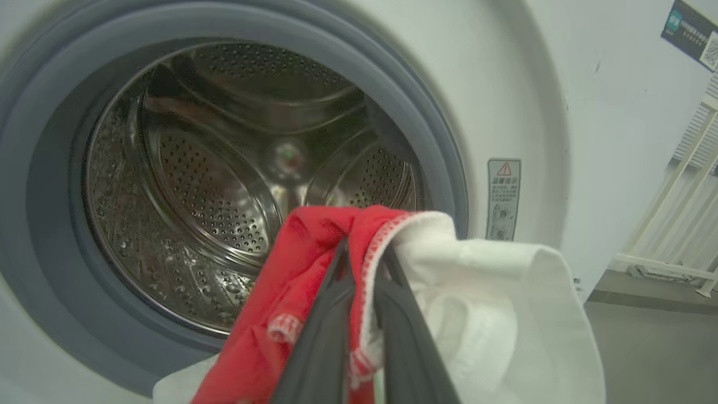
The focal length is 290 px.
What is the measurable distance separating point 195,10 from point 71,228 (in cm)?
18.7

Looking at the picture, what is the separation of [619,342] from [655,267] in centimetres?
68.5

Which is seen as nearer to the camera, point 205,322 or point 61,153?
point 61,153

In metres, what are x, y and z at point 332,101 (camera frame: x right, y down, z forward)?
(-0.040, -0.156, 0.440)

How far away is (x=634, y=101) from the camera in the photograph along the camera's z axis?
0.192 metres

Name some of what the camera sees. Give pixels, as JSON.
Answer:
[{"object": "red cloth", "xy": [294, 268]}, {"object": "steel drum", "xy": [223, 180]}]

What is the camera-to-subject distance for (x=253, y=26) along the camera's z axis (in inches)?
5.79

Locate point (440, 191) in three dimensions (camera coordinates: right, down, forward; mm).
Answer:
(60, -8, 209)

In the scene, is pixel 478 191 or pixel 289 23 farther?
pixel 478 191

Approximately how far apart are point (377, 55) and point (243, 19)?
0.074 meters

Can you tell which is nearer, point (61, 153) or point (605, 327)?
point (61, 153)

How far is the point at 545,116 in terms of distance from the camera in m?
0.189

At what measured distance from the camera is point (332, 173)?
502 mm

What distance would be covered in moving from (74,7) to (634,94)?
346 millimetres

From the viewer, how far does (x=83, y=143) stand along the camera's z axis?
0.184 meters

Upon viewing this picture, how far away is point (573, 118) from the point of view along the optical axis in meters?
0.187

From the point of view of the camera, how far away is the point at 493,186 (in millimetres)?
218

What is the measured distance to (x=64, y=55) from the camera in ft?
0.460
